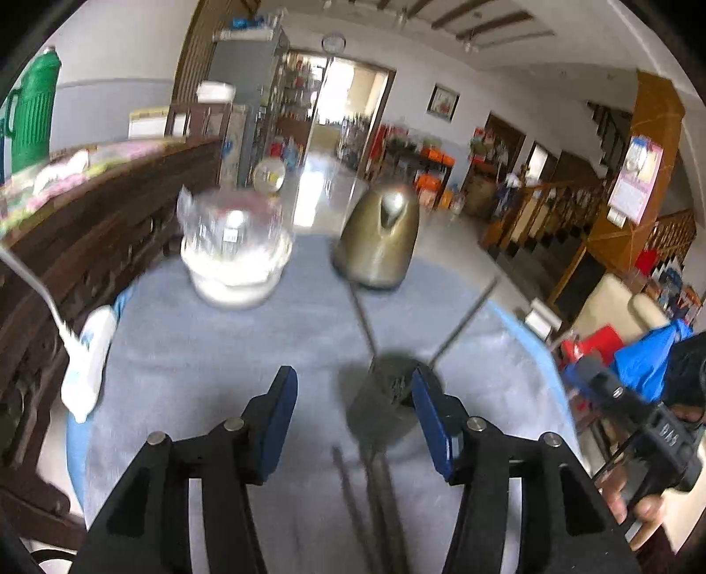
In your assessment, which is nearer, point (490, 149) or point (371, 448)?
point (371, 448)

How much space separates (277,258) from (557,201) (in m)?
3.568

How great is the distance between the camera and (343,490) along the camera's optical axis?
0.781 feet

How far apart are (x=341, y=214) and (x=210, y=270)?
7.993 ft

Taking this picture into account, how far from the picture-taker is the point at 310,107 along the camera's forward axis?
11.387 ft

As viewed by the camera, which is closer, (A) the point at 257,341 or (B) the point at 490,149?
(A) the point at 257,341

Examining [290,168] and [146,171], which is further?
[290,168]

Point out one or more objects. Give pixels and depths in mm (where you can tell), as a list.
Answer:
- dark utensil cup [388,398]
- grey cloth [221,353]: 330 mm

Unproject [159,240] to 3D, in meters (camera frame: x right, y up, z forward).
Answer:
(-0.425, 0.137, 0.475)

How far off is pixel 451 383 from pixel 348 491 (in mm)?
240

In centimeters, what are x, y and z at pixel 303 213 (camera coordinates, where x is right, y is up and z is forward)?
(-45.6, 82.9, 239.7)

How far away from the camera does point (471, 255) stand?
9.026ft

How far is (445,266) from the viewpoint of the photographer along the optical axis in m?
2.312

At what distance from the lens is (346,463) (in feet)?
0.867

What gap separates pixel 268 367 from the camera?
13.36 inches

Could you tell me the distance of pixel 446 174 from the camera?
143.39 inches

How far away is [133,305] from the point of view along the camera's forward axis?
0.329 m

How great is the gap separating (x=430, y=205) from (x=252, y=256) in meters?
4.104
